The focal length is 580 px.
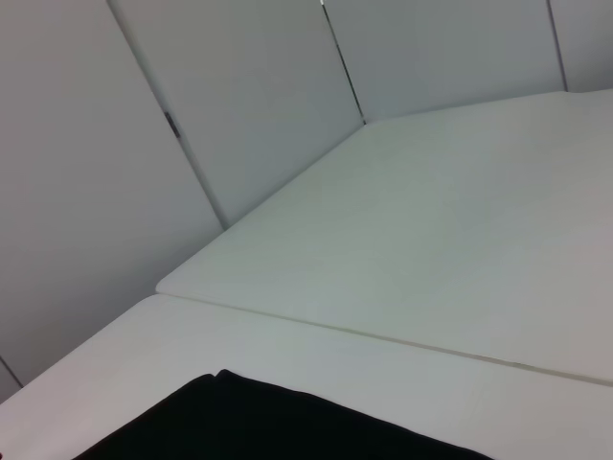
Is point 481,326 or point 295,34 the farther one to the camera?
point 295,34

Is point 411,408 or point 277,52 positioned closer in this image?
point 411,408

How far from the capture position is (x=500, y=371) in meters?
0.446

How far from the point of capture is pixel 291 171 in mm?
1076

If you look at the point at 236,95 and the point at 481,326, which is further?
the point at 236,95

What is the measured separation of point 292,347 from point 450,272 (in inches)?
6.99

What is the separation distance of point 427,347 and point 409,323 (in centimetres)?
4.3

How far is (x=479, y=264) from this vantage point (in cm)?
58.5

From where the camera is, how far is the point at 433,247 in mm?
652

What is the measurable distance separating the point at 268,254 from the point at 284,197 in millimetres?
210

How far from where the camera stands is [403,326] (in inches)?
21.42

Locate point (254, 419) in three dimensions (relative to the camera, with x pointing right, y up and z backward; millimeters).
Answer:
(-50, -162, -504)

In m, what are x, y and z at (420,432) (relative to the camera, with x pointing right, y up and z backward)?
(0.078, -0.145, -0.423)

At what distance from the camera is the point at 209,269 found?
0.854 m

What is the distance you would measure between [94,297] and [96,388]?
271mm

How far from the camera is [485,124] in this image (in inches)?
36.78

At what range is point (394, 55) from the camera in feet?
3.478
